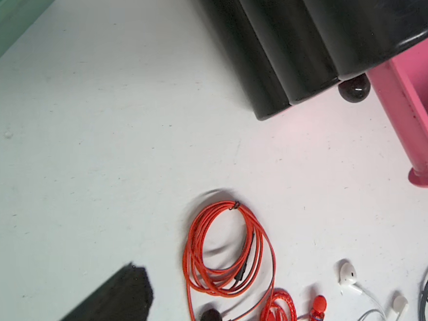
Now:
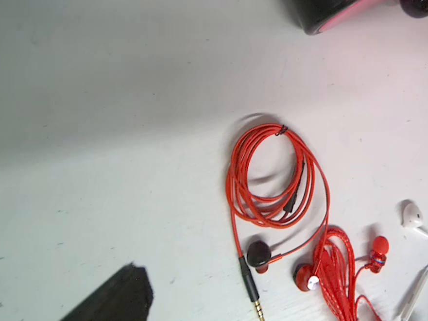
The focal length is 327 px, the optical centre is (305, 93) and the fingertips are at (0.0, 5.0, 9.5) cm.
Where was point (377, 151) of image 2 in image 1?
[318, 217]
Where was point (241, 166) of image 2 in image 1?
[197, 241]
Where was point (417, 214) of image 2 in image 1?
[351, 272]
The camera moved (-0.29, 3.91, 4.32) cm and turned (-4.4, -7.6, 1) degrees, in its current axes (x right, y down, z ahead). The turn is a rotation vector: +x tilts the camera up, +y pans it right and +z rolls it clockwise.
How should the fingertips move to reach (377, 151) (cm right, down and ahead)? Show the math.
Match in image 1: (318, 217)
Lens distortion: small, but non-square pixels can throw off triangulation
Depth by eye ≈ 25.7 cm
Right of the camera ≈ 5.6 cm
Down from the camera ≈ 4.3 cm
Offset = (right, down, depth) − fingertips = (5.6, 4.3, 25.7) − (0.0, 5.0, 9.5) = (5.6, -0.7, 16.2) cm
Between the fingers? no
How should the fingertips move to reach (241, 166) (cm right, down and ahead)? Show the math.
Match in image 1: (197, 241)
Lens distortion: small, but non-square pixels can throw off triangulation
Depth by eye ≈ 20.9 cm
Right of the camera ≈ -4.1 cm
Down from the camera ≈ 4.4 cm
Offset = (right, down, depth) − fingertips = (-4.1, 4.4, 20.9) − (0.0, 5.0, 9.5) = (-4.1, -0.6, 11.4) cm
Between the fingers? no
